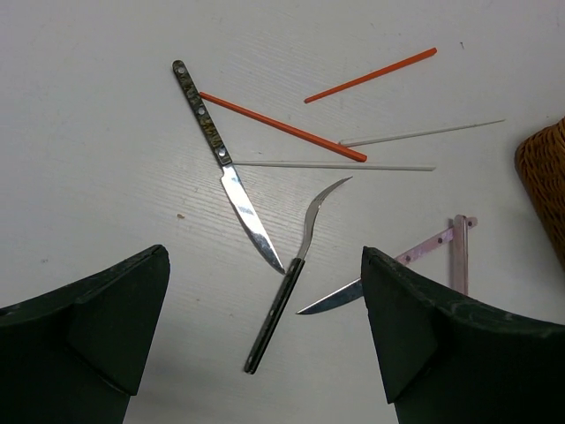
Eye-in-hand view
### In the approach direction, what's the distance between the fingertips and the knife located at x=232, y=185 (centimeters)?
Still 15.7 cm.

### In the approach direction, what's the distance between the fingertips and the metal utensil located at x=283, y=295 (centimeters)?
Still 6.9 cm.

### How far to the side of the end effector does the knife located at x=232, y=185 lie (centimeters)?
From here, 3.8 cm to the left.

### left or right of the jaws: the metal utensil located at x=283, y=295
I'd say right.

